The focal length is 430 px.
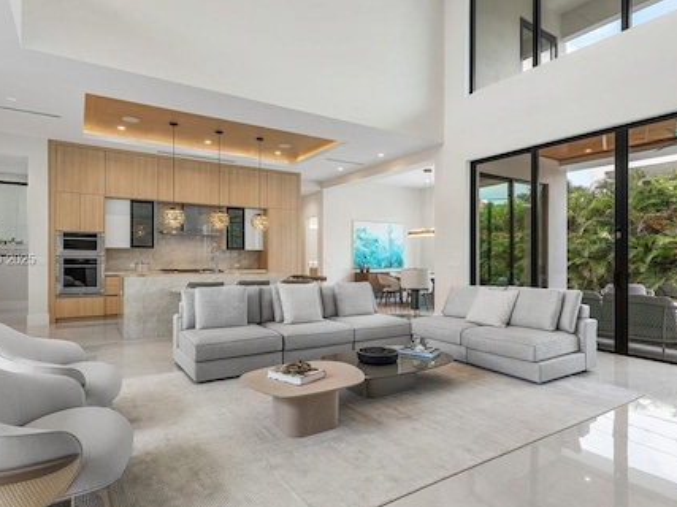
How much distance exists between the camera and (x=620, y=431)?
302 cm

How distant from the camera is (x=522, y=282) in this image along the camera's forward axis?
6648mm

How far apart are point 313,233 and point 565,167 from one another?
757 centimetres

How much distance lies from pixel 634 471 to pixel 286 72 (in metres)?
5.59

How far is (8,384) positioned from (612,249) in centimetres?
615

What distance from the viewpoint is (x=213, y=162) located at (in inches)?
366

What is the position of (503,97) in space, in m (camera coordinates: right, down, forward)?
(2.57, -2.43, 6.73)

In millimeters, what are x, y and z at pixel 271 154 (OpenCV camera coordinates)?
(-1415, -2107, 9266)

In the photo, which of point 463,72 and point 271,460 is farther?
point 463,72

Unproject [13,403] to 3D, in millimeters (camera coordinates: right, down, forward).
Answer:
(-1621, 749, 2170)

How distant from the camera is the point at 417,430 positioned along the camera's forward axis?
120 inches

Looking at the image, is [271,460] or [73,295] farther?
[73,295]

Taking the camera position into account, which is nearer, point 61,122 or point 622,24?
point 622,24

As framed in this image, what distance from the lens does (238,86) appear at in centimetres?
550

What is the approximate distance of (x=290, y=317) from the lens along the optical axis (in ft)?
16.5

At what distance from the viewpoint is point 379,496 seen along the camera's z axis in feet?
7.19

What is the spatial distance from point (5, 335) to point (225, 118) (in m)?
4.22

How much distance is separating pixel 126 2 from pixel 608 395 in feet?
20.6

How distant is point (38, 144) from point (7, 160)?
1092mm

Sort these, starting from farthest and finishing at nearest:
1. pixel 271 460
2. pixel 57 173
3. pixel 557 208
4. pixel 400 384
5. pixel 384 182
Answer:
pixel 384 182 → pixel 57 173 → pixel 557 208 → pixel 400 384 → pixel 271 460

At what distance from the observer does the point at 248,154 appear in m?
9.23

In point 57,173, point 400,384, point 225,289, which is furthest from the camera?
point 57,173

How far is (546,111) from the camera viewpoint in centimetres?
613
